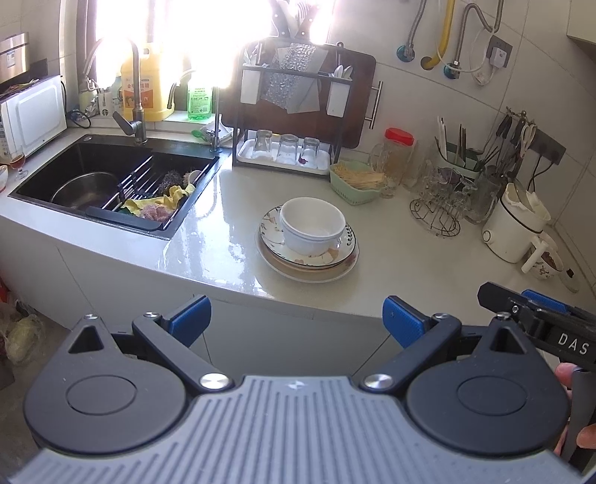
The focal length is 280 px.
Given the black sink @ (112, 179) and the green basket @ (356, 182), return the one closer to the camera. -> Closer: the green basket
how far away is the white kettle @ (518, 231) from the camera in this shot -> Roughly 57.9cm from the viewpoint.
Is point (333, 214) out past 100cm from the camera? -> no
